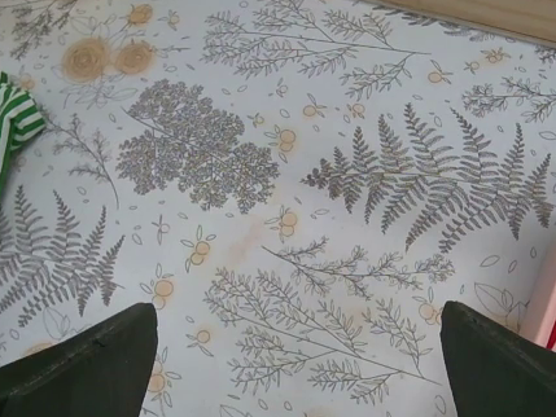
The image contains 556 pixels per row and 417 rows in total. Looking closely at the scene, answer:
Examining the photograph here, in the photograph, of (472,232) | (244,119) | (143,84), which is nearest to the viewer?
(472,232)

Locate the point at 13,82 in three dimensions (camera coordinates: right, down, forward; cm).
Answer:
(-20.8, -9.9, 41.7)

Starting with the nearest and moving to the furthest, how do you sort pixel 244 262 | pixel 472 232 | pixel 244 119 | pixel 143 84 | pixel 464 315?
pixel 464 315 → pixel 472 232 → pixel 244 262 → pixel 244 119 → pixel 143 84

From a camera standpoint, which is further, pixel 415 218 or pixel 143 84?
pixel 143 84

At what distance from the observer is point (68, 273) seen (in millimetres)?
354

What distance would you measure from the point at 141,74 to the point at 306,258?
193 millimetres

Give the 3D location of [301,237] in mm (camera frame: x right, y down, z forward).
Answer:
(15, 19, 329)

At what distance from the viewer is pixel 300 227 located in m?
0.332

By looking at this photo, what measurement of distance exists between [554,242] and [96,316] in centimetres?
29.4

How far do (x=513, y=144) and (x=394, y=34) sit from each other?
0.115m

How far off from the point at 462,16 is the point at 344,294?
0.674ft

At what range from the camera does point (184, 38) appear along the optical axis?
399 mm

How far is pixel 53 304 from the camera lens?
34.8 centimetres

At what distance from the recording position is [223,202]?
1.142 feet

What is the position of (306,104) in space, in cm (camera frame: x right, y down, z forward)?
(2.0, -7.2, 36.0)

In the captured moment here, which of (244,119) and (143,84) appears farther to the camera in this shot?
(143,84)

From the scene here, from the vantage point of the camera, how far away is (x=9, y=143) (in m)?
0.376

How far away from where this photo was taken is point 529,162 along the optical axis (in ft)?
1.037

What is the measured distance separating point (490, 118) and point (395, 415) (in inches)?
7.78

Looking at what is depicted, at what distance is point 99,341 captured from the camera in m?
0.109

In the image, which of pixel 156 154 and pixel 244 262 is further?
pixel 156 154

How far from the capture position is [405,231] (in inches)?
12.50

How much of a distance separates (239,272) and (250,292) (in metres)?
0.015
